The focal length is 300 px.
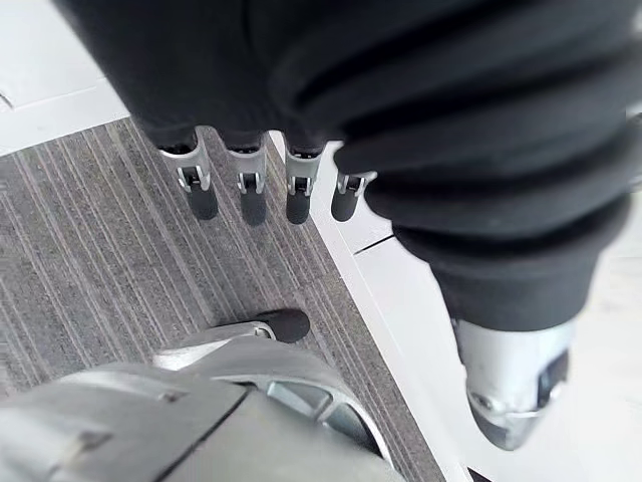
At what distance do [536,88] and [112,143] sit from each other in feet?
2.238

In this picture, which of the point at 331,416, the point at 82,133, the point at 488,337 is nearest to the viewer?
the point at 488,337

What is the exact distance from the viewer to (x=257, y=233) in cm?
61.1

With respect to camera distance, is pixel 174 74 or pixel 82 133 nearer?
pixel 174 74

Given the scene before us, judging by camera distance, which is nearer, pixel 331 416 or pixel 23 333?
pixel 331 416

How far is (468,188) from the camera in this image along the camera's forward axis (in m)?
0.063

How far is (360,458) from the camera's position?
0.109 m

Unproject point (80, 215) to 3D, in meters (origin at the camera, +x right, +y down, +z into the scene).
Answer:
(-0.426, -0.056, 0.522)

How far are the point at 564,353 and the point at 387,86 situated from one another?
0.291ft

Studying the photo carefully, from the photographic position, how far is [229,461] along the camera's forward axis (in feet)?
0.266

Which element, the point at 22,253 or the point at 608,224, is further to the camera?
the point at 22,253

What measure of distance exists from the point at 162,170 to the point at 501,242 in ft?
2.082

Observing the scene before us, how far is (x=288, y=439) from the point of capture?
0.326 feet

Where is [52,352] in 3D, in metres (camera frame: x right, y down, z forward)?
(-0.441, 0.168, 0.482)

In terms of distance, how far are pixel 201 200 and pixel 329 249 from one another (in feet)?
1.654

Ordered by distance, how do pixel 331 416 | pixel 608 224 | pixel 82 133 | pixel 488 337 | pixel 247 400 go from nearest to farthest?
pixel 608 224
pixel 488 337
pixel 247 400
pixel 331 416
pixel 82 133

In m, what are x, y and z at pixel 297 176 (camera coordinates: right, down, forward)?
(-0.017, -0.039, 0.165)

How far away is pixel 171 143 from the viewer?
108 mm

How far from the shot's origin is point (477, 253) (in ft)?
0.224

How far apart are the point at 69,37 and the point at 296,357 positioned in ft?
1.676

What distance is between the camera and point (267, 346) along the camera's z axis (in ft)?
0.598

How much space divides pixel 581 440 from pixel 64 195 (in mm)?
785

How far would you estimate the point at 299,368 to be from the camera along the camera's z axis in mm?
145
